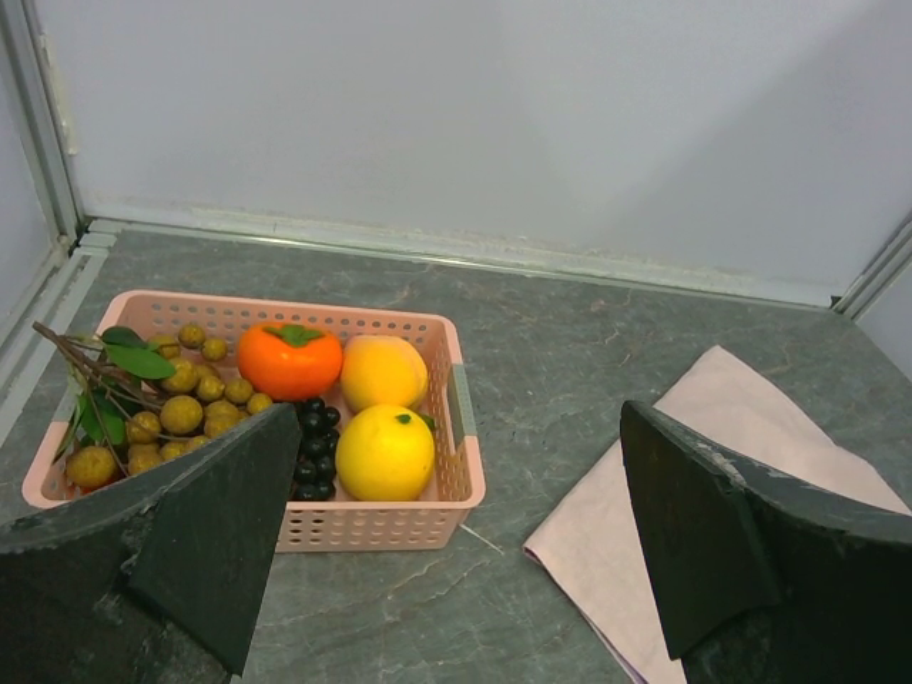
(1) To nudge the persimmon with the gripper, which way should the gripper head, left or right, from the camera's view?
Solution: left
(2) If the hand sits mid-frame, which side of it, left or right, has less room to spare because of the persimmon?
Solution: left
